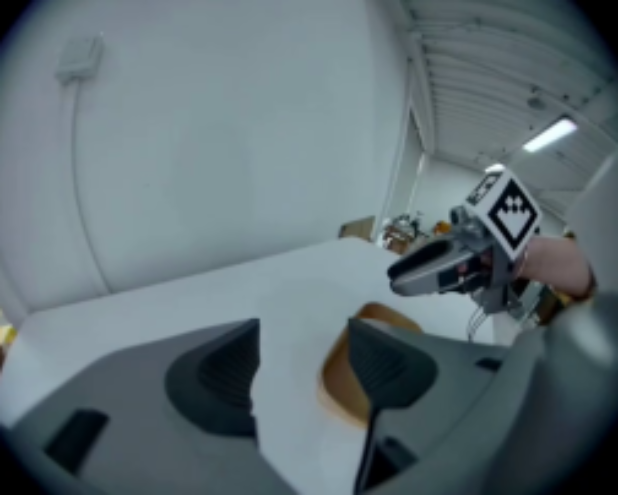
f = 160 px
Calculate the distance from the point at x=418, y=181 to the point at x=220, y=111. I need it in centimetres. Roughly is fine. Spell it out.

Five hundred twenty-five centimetres.

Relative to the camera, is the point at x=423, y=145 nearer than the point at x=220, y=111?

No.

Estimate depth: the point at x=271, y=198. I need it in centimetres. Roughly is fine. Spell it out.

Fifty-two centimetres.

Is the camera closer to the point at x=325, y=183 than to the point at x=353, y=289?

No.

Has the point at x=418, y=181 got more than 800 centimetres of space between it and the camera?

No.

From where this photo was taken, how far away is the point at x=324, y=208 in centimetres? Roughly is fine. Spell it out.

Seventy-seven centimetres.

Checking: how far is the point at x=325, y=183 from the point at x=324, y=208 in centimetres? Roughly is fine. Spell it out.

Thirteen centimetres.

